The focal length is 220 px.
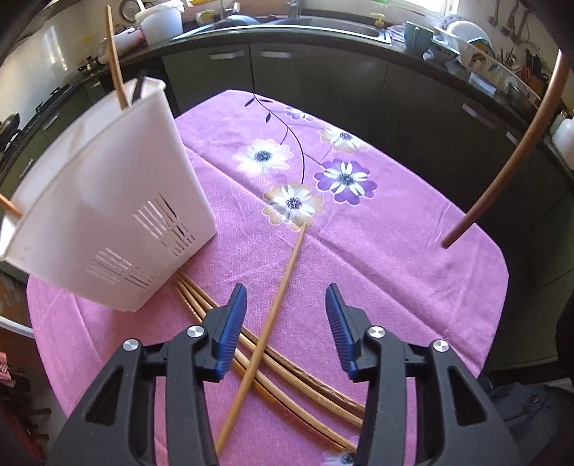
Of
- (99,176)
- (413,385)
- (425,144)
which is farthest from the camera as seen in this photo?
(425,144)

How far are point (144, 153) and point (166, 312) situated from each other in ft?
0.486

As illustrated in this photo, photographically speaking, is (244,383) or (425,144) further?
(425,144)

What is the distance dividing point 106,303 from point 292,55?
0.676m

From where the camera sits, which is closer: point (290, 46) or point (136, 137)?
point (136, 137)

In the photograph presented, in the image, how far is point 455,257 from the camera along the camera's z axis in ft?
0.661

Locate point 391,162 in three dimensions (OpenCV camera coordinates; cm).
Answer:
(14.2, -9.6, 26.7)

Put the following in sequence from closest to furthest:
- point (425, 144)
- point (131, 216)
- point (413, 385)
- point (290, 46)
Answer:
1. point (131, 216)
2. point (413, 385)
3. point (290, 46)
4. point (425, 144)

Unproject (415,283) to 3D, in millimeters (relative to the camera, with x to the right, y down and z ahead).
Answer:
(127, 49, 190)

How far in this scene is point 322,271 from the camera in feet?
0.652

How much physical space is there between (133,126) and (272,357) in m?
0.187

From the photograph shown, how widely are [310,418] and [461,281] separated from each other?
208 millimetres

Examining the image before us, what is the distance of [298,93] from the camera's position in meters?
0.591

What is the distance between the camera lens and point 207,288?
191 millimetres

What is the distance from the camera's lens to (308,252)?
20.8 cm

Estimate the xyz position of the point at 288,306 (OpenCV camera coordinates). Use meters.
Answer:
(0.002, 0.063, 0.184)

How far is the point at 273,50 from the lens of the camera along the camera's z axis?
47.6 centimetres

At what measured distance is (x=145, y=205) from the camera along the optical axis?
12.2 centimetres

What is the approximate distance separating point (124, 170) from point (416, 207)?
0.279 m

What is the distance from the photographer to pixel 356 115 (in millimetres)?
586

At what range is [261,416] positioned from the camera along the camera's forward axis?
137mm

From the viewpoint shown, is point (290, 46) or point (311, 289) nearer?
point (311, 289)
